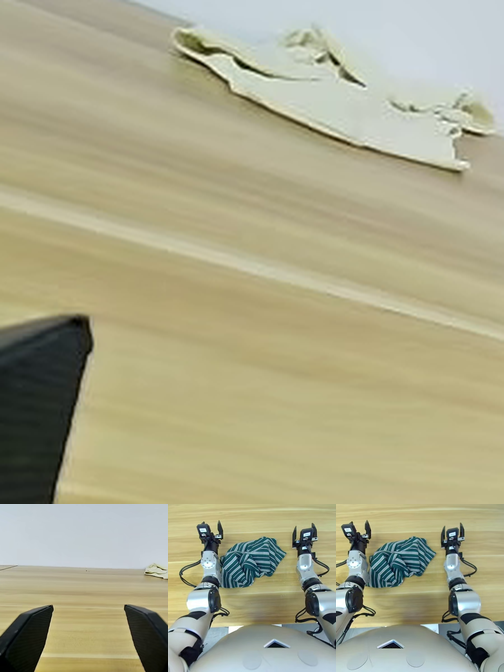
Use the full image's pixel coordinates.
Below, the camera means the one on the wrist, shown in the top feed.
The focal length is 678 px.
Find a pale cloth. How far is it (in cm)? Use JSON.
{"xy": [328, 93], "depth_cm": 52.0}
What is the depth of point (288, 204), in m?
0.327
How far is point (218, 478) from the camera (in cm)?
15.7
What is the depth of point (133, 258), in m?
0.235
